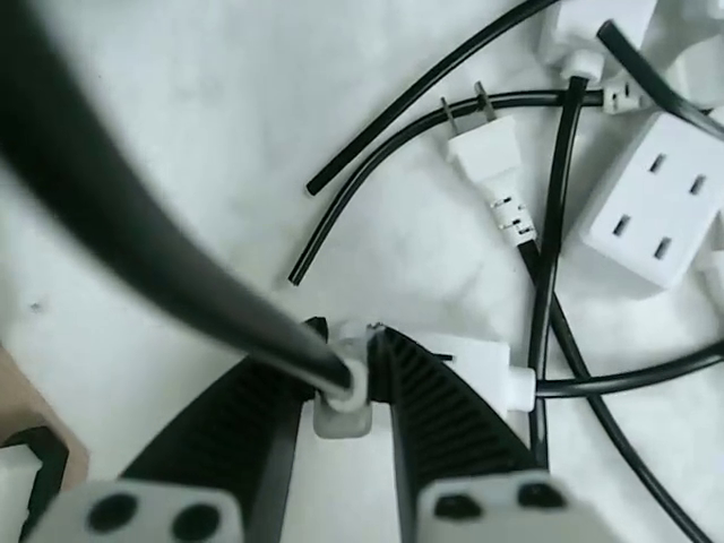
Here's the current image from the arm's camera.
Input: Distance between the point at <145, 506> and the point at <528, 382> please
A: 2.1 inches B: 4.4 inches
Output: B
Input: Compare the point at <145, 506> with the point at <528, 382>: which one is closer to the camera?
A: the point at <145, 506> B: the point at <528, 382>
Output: A
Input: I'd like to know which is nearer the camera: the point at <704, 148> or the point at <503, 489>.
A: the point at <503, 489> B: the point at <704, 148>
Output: A
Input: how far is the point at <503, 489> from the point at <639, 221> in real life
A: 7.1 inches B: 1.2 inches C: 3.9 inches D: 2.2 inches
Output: C
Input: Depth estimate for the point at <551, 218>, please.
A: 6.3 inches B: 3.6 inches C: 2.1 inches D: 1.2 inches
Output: A
